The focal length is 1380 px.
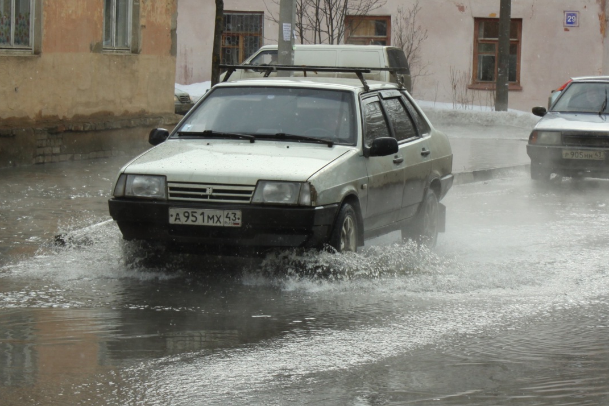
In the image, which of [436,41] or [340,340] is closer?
[340,340]

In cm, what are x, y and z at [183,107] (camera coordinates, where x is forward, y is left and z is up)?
(2577, 224, 178)

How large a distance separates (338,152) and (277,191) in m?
0.89

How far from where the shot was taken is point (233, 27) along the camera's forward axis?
1578 inches

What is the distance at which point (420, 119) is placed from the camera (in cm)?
1251

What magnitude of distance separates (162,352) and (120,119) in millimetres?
14807

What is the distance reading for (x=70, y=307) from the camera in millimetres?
8916

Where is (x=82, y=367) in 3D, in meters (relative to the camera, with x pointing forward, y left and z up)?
(7.18, 1.14, -0.84)

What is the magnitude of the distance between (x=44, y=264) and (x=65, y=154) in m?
10.1

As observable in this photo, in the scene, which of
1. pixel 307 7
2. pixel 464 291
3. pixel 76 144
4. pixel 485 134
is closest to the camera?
pixel 464 291

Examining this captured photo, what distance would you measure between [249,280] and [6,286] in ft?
5.56

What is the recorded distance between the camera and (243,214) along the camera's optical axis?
380 inches

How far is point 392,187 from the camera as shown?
36.6 feet

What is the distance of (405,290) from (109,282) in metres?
2.12

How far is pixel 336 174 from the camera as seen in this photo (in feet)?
32.7

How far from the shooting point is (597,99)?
20.2 metres

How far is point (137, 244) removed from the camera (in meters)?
10.3

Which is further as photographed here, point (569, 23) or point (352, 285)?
point (569, 23)

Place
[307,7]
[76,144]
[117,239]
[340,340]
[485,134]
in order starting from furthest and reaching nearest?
[307,7]
[485,134]
[76,144]
[117,239]
[340,340]

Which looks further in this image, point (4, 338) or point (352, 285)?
point (352, 285)

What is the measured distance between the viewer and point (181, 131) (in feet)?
35.9

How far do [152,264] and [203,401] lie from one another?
13.6 feet

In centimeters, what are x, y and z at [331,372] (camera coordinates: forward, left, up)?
(703, -14, -86)
